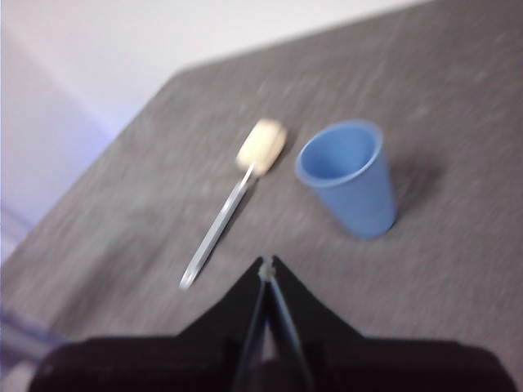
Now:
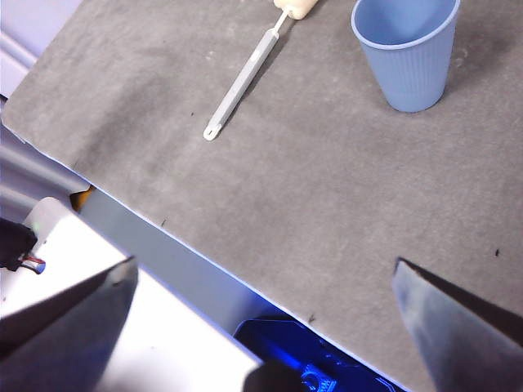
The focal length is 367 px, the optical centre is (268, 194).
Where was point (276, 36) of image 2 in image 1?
[244, 188]
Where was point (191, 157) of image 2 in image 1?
[168, 307]
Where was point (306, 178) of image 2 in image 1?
hidden
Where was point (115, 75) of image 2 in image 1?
[99, 239]
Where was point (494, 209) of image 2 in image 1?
[470, 320]
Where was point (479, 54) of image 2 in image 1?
[418, 182]
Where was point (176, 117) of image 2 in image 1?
[154, 269]
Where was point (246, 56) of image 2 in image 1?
[220, 208]
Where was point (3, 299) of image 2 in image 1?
out of view
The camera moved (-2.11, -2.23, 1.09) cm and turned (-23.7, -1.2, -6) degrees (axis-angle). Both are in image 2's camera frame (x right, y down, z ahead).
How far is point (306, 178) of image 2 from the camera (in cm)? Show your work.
In image 1: hidden, so can't triangulate
Depth by eye ≈ 39.4 cm
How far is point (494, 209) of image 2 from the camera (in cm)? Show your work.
In image 1: (470, 320)
Lens distortion: small
With the camera's turn undone = (470, 320) rotated by (23.7, 1.2, 6) degrees = (461, 184)
Disparity in x = 461 - 494 = -33 px
Pixels from centre = 461 - 268 = 193 px
Depth = (focal length × move right - pixels from centre × move ahead) / disparity = (367 × (-2.11) - 193 × 1.09) / (-33) = (-774.37 - 210.37) / (-33) = -984.74 / (-33) = 29.8 cm
